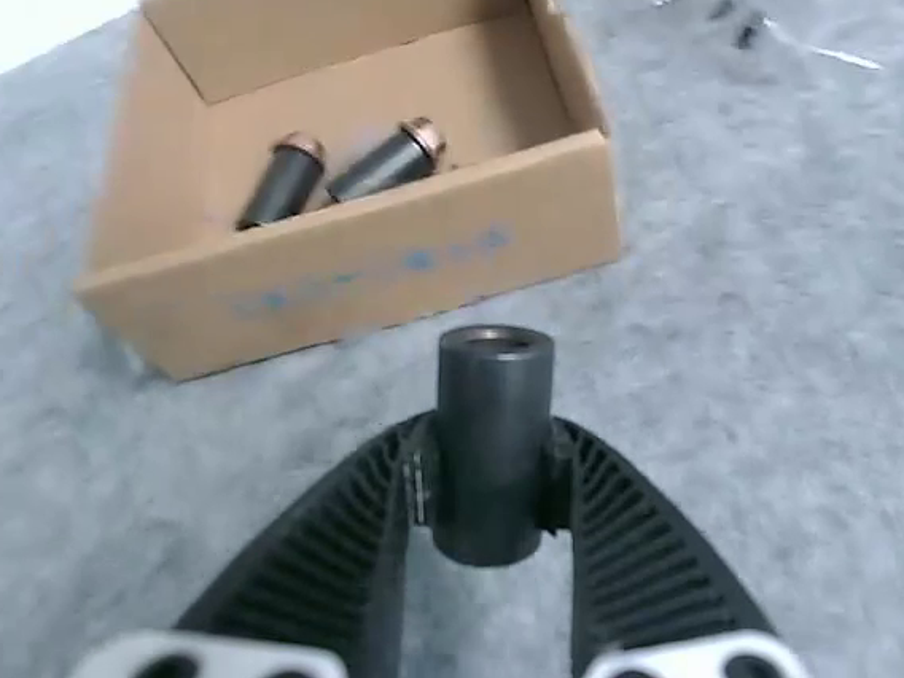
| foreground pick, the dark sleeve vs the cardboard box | the dark sleeve |
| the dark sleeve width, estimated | 1.9 centimetres |
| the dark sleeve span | 3.8 centimetres |
